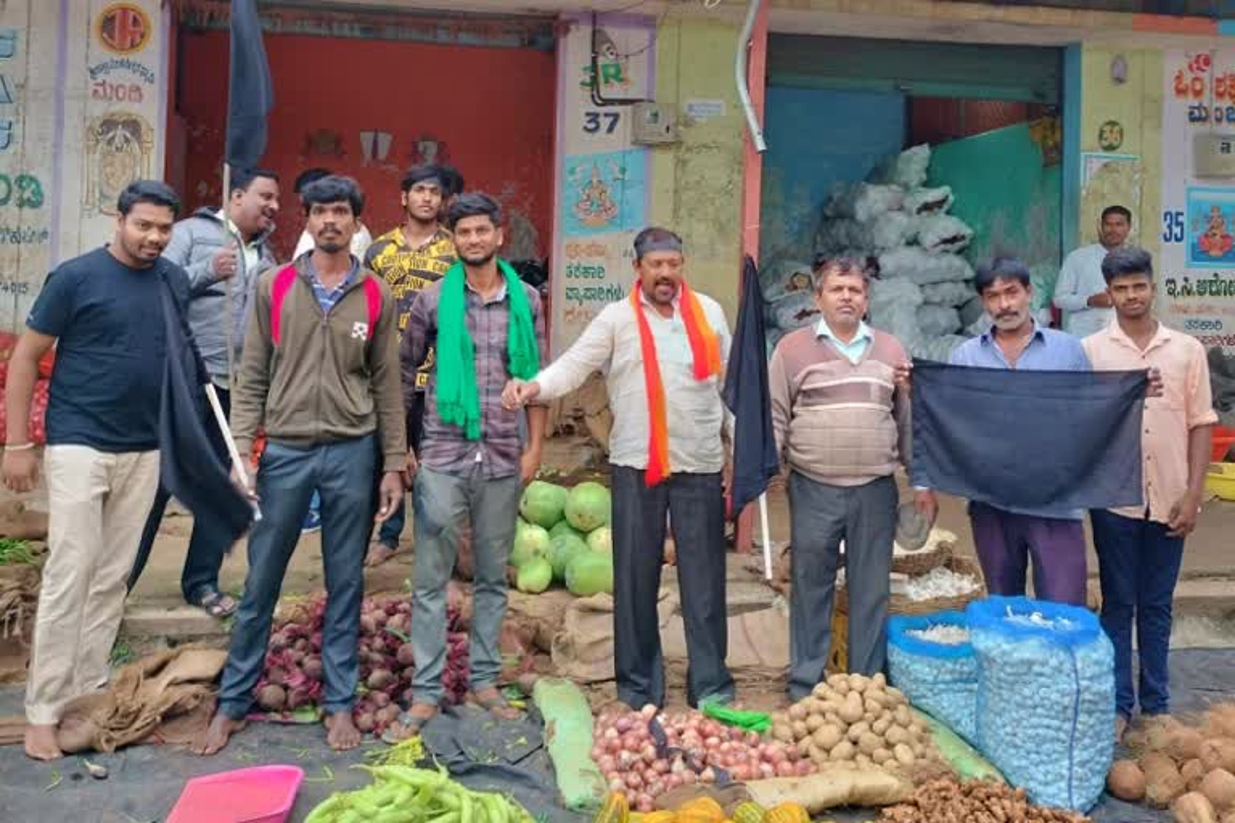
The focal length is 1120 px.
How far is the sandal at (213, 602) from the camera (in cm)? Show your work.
Opposite edges: (193, 592), (233, 612)
True size: about 21.8 cm
Size in pixels = sqrt((233 - 193)^2 + (612 - 592)^2) = 45 px
Distance = focal length * true size / size in pixels = 1120 * 21.8 / 45 = 542.6 cm
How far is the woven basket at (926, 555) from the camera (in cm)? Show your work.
Opposite edges: (891, 565), (958, 541)
True size: about 34.9 cm
Size in pixels = sqrt((958 - 891)^2 + (565 - 541)^2) = 71 px
Distance = focal length * true size / size in pixels = 1120 * 34.9 / 71 = 550.5 cm
